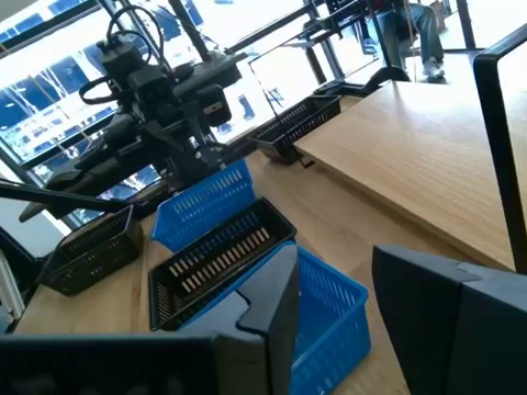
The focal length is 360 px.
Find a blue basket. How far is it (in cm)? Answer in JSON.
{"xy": [199, 219], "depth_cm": 47.3}
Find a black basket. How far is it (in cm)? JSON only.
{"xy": [193, 275], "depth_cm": 42.5}
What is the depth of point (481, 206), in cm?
27.9
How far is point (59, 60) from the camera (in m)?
2.98
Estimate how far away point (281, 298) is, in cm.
6.9
